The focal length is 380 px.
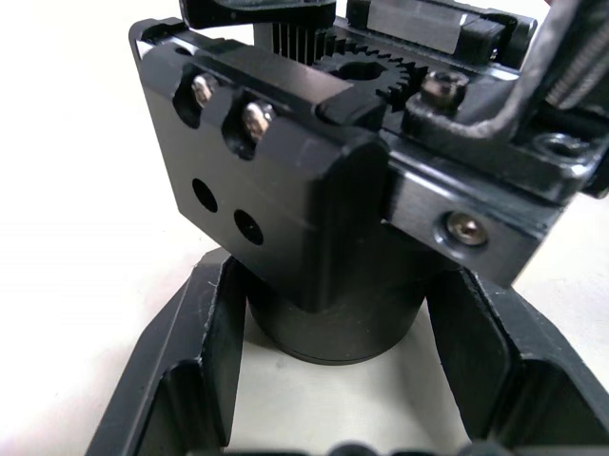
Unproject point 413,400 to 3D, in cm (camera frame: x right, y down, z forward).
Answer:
(2.5, 4.0, 8.6)

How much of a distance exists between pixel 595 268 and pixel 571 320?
0.024 m

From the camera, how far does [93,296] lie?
100 millimetres

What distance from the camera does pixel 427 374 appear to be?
9.0cm

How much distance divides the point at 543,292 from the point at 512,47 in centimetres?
7.3

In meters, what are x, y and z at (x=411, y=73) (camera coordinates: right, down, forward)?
(0.017, -0.025, 0.061)

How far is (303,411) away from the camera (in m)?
0.085

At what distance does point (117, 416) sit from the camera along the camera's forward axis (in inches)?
2.11

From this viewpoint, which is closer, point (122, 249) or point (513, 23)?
point (513, 23)

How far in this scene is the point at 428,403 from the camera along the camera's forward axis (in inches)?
3.39

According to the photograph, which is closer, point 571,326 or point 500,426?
point 500,426

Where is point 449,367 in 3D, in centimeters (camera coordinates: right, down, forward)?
(2.9, 2.9, 7.6)

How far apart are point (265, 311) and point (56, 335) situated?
5.6 centimetres

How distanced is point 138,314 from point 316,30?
3.12 inches

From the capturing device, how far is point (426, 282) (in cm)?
8.0

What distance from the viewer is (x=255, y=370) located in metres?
0.090

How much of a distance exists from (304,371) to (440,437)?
3.3 centimetres

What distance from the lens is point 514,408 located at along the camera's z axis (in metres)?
0.062

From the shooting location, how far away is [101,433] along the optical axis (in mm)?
53

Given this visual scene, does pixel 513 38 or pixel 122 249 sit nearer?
pixel 513 38
